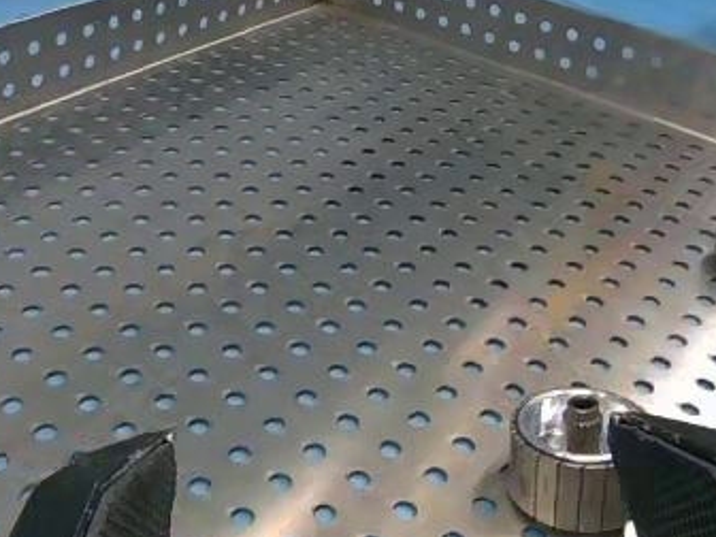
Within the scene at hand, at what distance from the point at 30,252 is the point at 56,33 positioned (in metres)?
0.119

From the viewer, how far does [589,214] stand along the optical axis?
350 millimetres

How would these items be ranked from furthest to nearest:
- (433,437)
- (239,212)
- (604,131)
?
(604,131) → (239,212) → (433,437)

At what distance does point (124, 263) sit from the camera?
0.956ft

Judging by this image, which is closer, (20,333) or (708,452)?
(708,452)

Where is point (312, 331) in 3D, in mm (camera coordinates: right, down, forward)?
(-15, 21, 275)

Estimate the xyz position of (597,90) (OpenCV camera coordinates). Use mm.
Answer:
(121, -89, 439)

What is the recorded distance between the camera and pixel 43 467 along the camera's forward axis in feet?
0.715

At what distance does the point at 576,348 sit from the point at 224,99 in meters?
0.206

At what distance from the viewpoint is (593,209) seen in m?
0.354

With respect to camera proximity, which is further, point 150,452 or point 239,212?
point 239,212

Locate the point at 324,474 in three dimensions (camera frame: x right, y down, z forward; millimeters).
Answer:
(-9, 57, 228)

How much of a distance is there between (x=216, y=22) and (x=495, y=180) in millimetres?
176

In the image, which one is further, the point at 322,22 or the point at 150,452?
the point at 322,22

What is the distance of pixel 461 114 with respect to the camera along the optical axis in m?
0.413

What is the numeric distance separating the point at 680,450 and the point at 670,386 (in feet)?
0.638

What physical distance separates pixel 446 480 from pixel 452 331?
65mm

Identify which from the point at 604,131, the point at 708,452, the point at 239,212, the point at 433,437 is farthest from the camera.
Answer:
the point at 604,131

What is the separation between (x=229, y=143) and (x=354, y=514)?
197 millimetres

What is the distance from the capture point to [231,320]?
0.900ft

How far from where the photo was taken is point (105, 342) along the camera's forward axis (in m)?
0.259

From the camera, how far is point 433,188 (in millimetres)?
353

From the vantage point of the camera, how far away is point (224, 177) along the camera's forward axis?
1.135 ft
